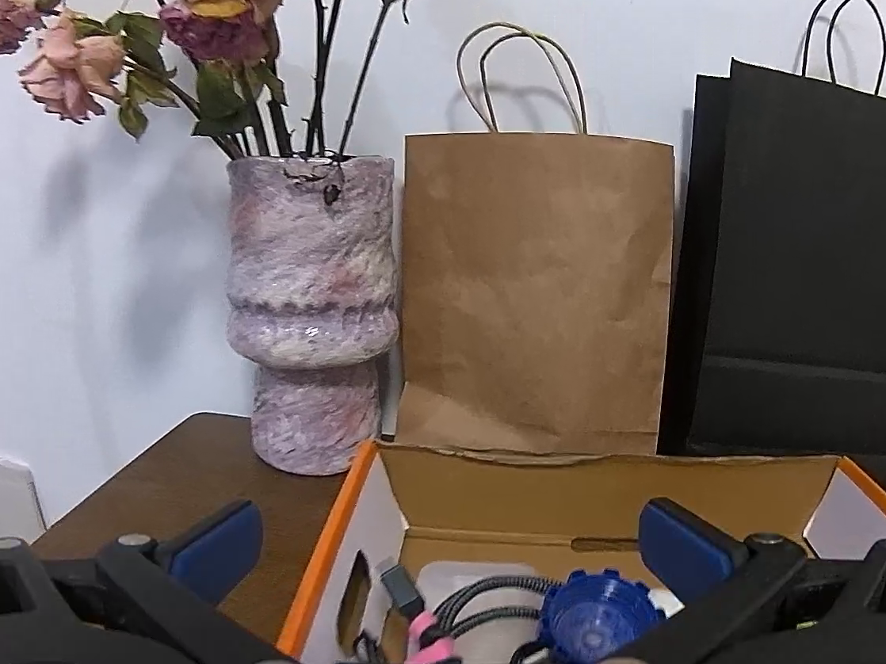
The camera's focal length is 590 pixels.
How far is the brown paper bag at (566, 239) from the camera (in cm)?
44.2
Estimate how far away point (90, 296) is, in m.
0.563
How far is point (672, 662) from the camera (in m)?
0.062
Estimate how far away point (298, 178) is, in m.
0.356
